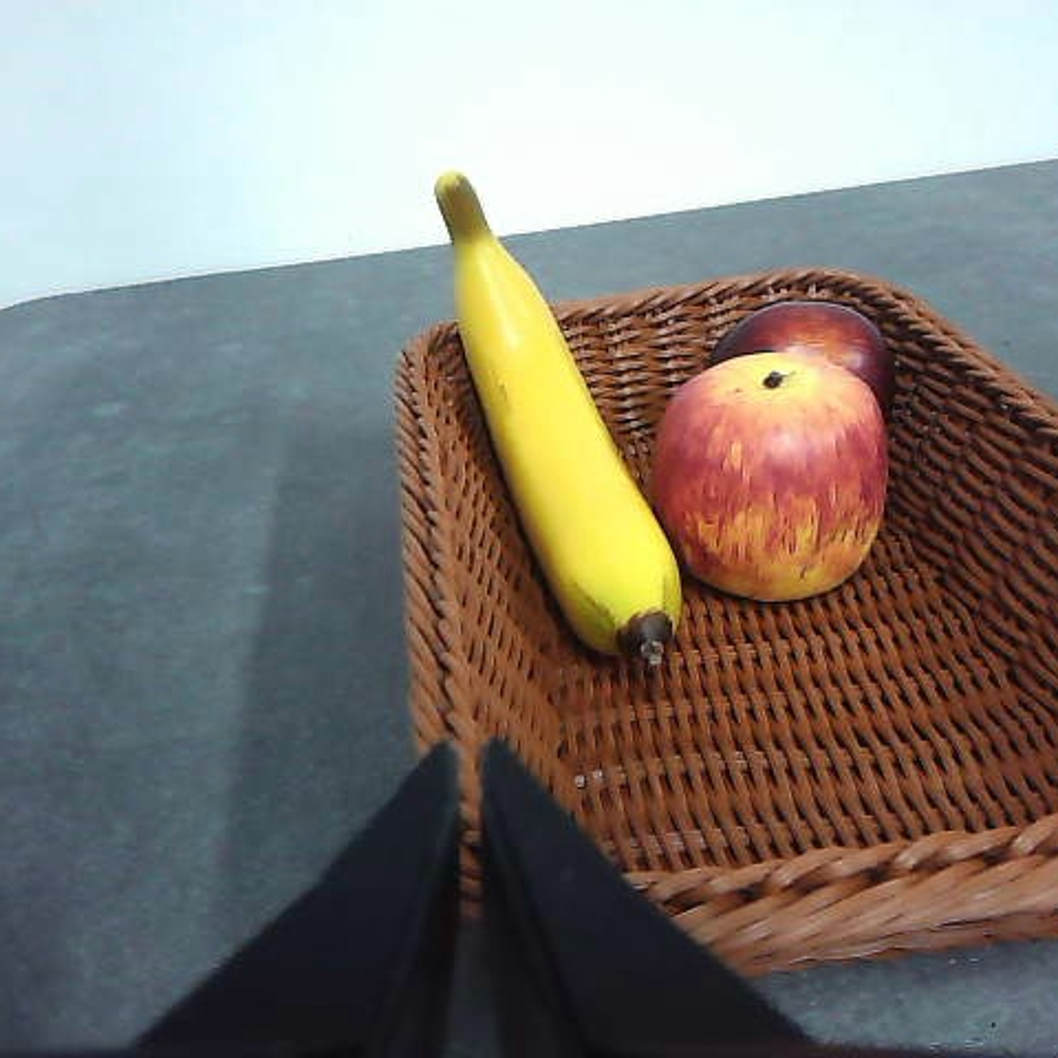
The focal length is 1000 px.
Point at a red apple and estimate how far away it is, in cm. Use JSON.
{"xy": [770, 472], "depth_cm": 28.2}
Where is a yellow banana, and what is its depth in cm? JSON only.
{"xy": [602, 552], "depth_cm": 28.0}
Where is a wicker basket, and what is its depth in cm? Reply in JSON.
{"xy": [907, 759], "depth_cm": 26.0}
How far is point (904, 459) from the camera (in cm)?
34.5
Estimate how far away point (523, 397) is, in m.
0.343
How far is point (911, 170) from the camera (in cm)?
72.3
